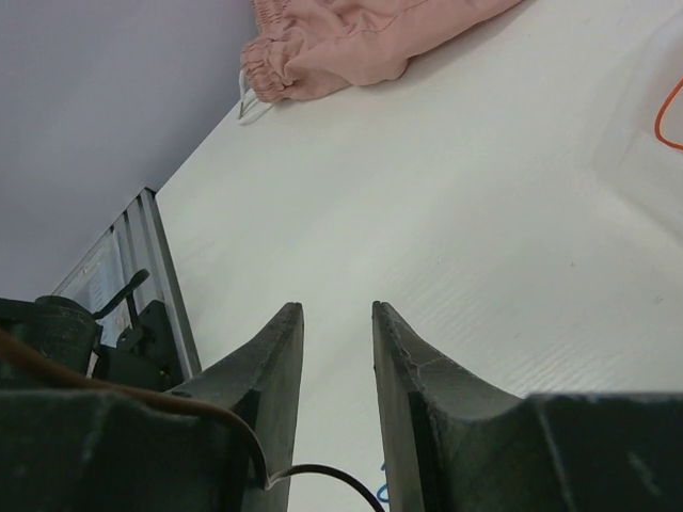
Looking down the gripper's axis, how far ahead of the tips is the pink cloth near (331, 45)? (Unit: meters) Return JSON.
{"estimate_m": 0.309}

